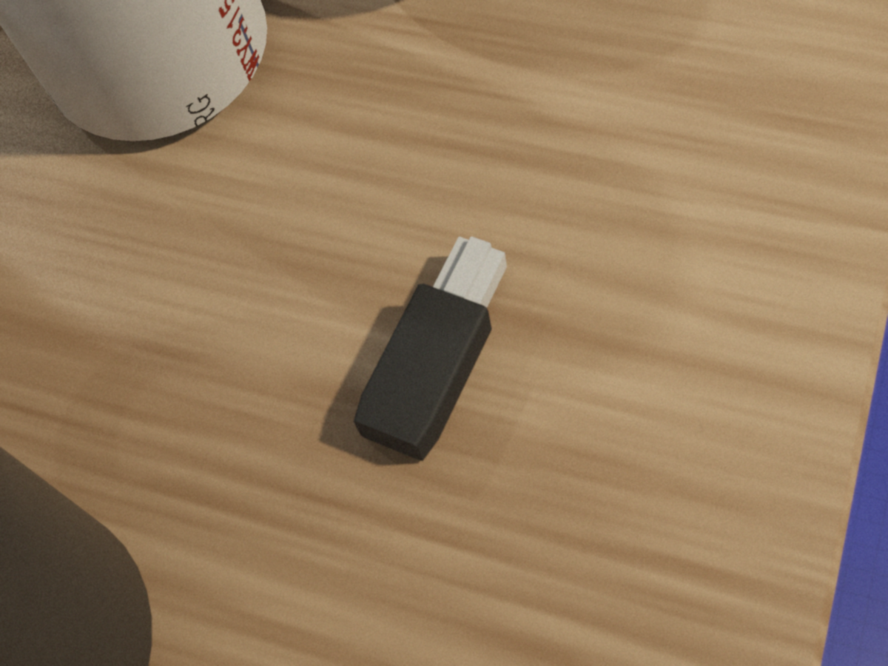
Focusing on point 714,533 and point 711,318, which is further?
point 711,318

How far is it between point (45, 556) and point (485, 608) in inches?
3.55

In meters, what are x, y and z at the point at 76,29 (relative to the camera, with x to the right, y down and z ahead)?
(-0.081, -0.067, 0.268)

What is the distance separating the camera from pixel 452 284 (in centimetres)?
27.3

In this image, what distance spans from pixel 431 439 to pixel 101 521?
0.076 meters

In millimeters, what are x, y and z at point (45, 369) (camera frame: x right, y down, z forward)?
(-95, 9, 289)

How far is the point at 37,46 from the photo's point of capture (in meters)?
0.278

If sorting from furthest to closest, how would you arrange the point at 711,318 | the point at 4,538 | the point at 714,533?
the point at 711,318
the point at 714,533
the point at 4,538

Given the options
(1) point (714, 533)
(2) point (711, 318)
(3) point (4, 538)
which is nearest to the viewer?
(3) point (4, 538)

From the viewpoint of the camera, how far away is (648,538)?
255 millimetres

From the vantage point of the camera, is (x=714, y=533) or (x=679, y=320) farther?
(x=679, y=320)

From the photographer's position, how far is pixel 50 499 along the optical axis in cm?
22.6

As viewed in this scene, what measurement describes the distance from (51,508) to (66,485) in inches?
2.17

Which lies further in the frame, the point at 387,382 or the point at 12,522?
the point at 387,382

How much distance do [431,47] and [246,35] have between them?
0.156ft

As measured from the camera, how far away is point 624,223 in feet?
0.943

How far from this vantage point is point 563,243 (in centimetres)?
28.7

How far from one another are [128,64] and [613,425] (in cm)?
13.8

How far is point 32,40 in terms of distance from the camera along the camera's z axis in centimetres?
27.6

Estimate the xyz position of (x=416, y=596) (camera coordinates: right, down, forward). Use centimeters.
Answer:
(-0.6, 5.5, 25.6)

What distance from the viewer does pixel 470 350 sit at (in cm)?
26.7

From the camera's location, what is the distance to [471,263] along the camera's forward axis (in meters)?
0.275

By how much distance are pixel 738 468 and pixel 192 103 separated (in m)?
0.156
